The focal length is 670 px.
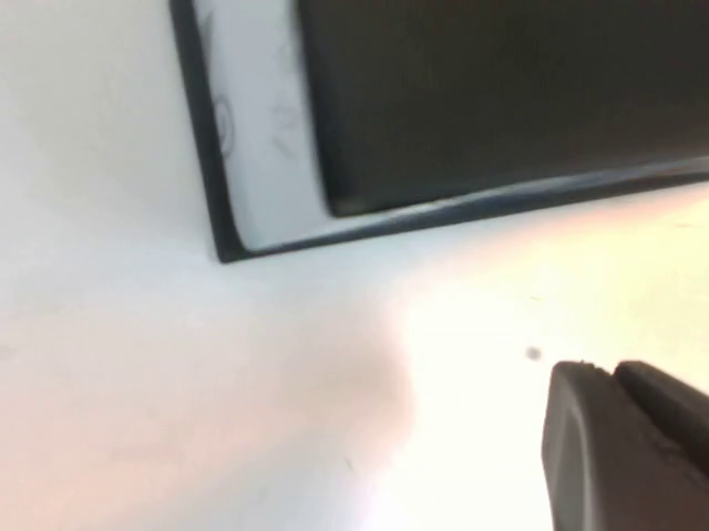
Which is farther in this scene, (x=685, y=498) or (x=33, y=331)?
(x=33, y=331)

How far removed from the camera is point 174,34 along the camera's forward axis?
0.129 m

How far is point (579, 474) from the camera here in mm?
75

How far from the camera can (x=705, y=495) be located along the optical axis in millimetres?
69

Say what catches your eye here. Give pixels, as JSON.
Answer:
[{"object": "case", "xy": [465, 99]}]

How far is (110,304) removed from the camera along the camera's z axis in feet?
0.395

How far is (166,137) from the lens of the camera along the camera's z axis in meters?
0.128

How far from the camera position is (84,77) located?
0.395 ft

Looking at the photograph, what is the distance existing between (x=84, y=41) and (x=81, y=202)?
29mm

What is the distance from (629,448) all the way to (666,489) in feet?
0.034

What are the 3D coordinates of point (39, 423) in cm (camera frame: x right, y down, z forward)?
(-5.3, 2.5, 11.5)

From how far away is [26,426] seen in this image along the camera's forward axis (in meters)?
0.114

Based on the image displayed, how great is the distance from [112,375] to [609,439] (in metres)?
0.083

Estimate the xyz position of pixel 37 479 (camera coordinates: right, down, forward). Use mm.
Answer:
(-53, 35, 114)

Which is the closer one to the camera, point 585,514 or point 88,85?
point 585,514

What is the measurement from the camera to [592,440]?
0.082 m
